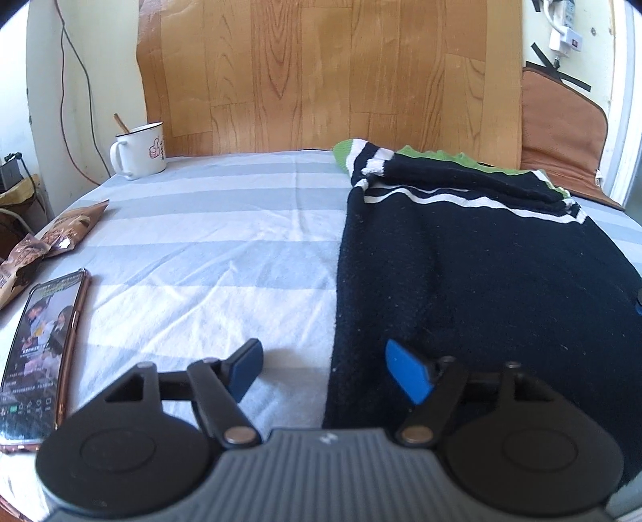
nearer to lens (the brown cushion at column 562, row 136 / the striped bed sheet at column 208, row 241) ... The striped bed sheet.
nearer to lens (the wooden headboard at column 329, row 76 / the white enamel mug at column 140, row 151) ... The white enamel mug.
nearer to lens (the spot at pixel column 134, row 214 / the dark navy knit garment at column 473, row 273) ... The dark navy knit garment at column 473, row 273.
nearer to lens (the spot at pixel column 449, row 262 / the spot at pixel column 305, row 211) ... The spot at pixel column 449, row 262.
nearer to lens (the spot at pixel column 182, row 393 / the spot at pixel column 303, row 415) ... The spot at pixel column 182, row 393.
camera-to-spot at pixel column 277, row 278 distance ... 8.5 inches.
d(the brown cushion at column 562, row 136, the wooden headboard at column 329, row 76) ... 22.1 inches.
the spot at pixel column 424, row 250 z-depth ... 9.3 inches.
